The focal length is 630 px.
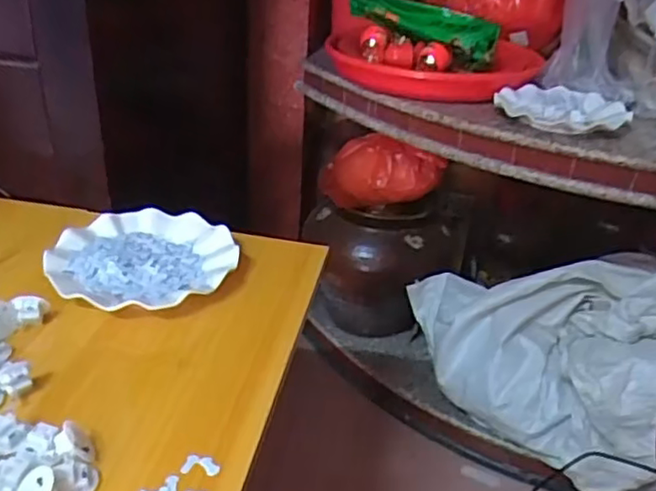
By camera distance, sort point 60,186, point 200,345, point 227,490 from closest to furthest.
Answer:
point 227,490, point 200,345, point 60,186

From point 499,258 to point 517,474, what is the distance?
457mm

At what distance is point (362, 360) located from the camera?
125.2 cm

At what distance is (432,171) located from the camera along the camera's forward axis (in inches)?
45.51

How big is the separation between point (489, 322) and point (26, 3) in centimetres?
78.8

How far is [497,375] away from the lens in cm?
101.0

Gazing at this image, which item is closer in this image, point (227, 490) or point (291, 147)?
point (227, 490)

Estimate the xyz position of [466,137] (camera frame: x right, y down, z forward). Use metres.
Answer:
(0.196, -0.153, 0.897)

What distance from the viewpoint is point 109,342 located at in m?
0.57

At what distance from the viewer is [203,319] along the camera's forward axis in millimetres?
582

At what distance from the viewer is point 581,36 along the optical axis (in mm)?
937

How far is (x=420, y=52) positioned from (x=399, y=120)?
0.377 ft

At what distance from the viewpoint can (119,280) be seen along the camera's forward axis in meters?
0.63

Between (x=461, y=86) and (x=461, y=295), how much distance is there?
373 mm

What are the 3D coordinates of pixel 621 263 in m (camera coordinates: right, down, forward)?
(0.492, 0.030, 1.064)

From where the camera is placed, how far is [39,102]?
0.72 metres

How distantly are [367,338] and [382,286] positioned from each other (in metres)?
0.15

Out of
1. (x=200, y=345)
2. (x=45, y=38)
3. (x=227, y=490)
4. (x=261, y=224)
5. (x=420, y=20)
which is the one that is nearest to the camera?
(x=227, y=490)

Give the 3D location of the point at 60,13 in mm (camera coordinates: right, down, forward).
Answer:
(-285, -247, 673)

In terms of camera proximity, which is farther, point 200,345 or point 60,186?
point 60,186

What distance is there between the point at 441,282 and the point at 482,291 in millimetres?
102

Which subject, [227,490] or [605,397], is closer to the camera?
[227,490]

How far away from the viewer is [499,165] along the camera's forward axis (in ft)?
2.88
